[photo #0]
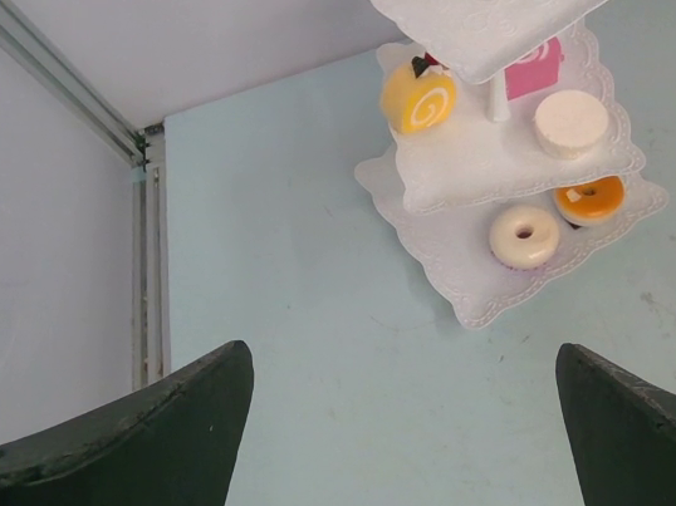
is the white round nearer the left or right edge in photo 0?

Right

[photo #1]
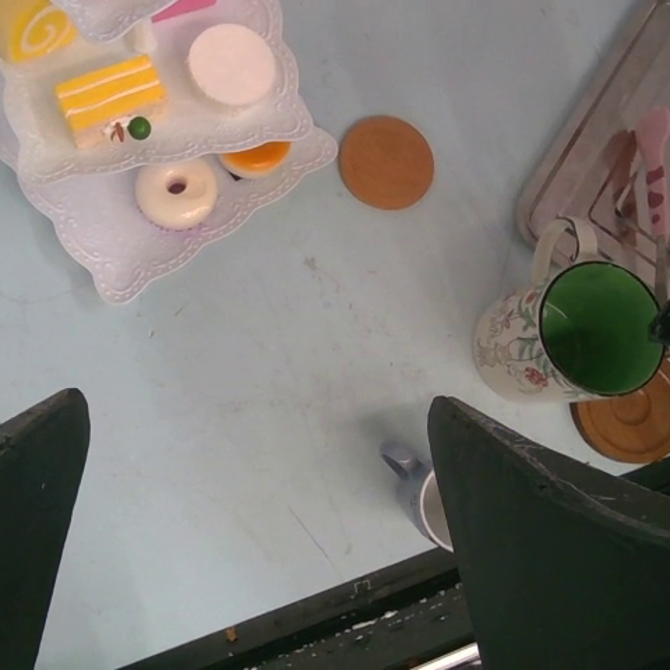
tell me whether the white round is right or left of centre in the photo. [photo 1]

Left

